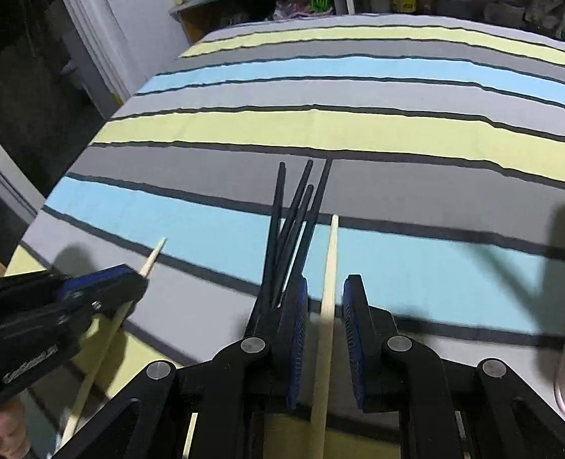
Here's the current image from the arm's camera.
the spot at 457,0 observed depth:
0.854 m
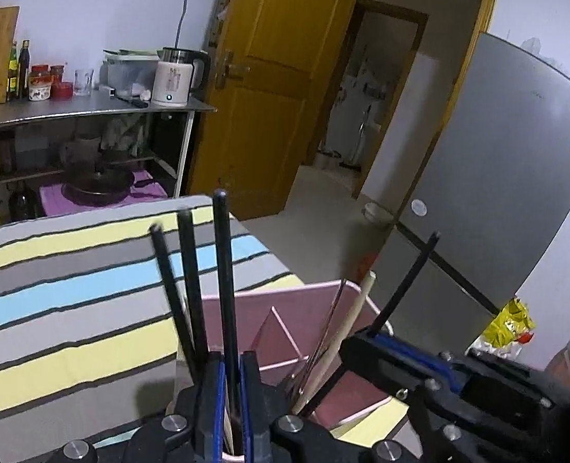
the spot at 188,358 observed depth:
0.103 m
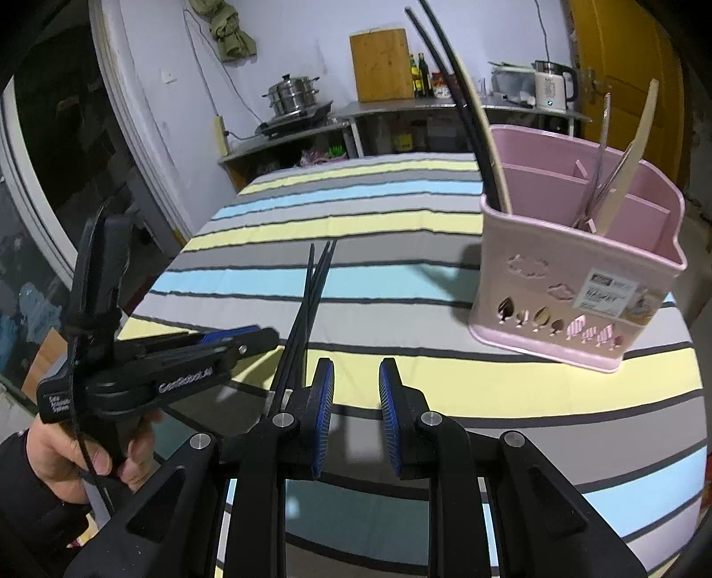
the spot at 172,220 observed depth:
1.191 m
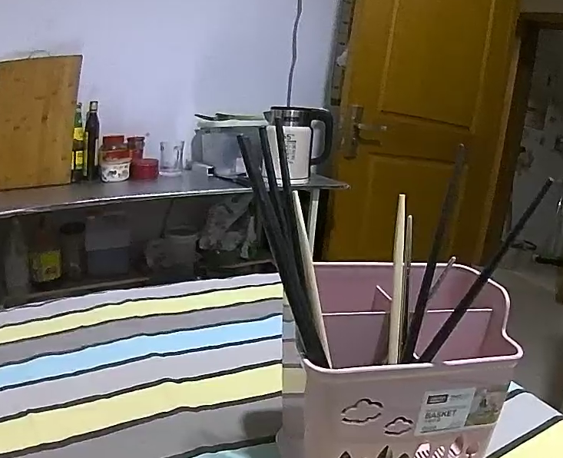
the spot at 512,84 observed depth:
3.085 m
